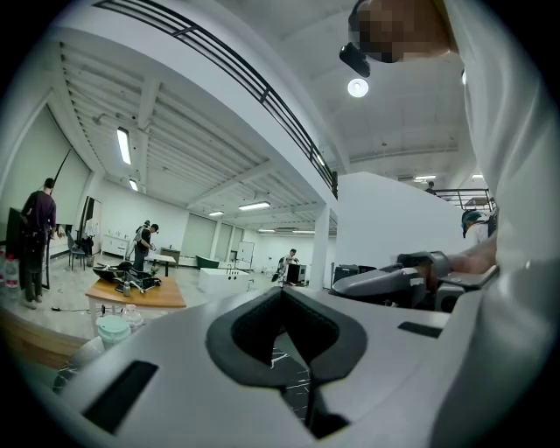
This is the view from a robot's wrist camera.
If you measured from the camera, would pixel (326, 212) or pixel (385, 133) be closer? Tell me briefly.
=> That would be pixel (326, 212).
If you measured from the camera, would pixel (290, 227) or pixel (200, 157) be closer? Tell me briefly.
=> That would be pixel (200, 157).
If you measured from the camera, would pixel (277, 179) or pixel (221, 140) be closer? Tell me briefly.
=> That would be pixel (221, 140).
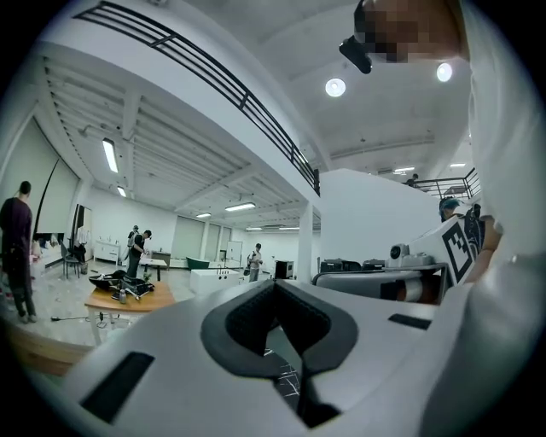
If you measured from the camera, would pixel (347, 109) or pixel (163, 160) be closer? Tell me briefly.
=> That would be pixel (163, 160).
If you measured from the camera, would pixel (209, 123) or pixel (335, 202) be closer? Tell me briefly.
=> That would be pixel (209, 123).
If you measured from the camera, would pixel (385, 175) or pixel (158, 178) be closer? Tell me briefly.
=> That would be pixel (158, 178).
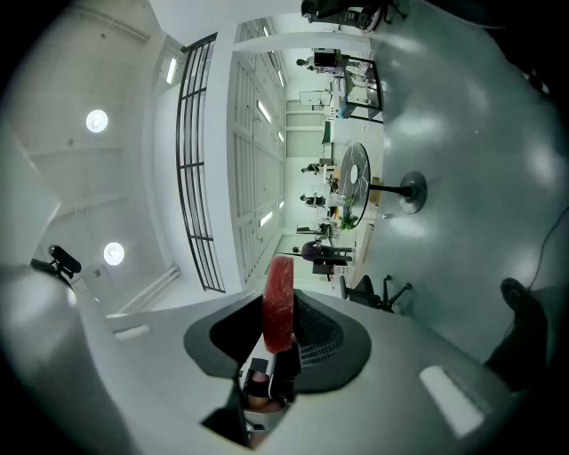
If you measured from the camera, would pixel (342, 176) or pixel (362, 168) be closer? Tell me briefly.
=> That would be pixel (362, 168).
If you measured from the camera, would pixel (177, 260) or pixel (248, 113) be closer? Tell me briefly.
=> That would be pixel (248, 113).
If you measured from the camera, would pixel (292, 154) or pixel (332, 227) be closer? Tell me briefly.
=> That would be pixel (332, 227).
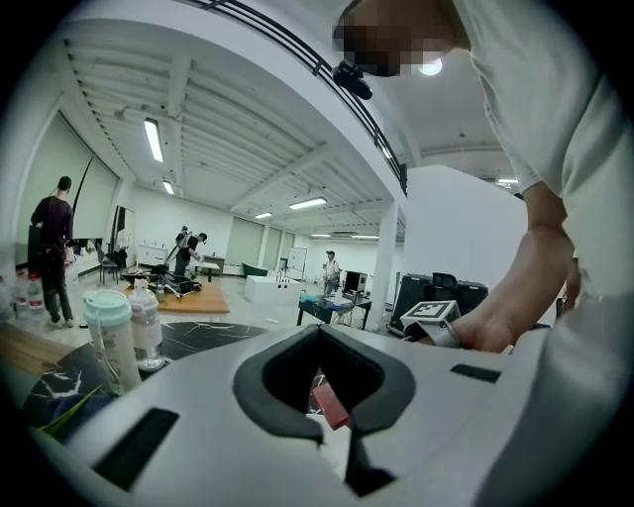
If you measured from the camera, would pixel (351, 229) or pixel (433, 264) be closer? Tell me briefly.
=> That would be pixel (433, 264).
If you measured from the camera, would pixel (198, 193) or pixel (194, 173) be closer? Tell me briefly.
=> That would be pixel (194, 173).
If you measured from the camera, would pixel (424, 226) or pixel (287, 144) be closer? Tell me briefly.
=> That would be pixel (287, 144).
